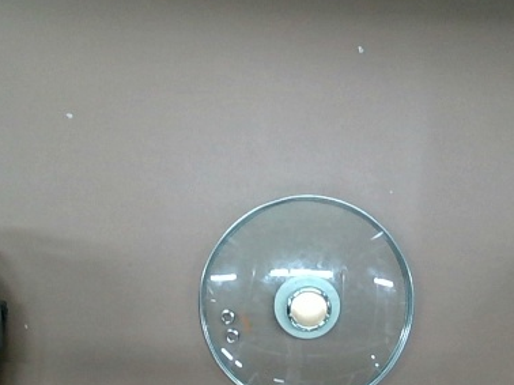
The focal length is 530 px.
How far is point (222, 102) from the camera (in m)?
0.60
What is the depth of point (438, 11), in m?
0.60
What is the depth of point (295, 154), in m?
0.60
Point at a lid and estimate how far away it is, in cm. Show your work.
Location: (305, 297)
Opposite edges: (200, 302), (412, 302)
Span in pixels = 412 - 200 = 212 px
True span ≈ 24.0 cm
Depth = focal length * true span / span in pixels = 530 * 24.0 / 212 = 60.0 cm
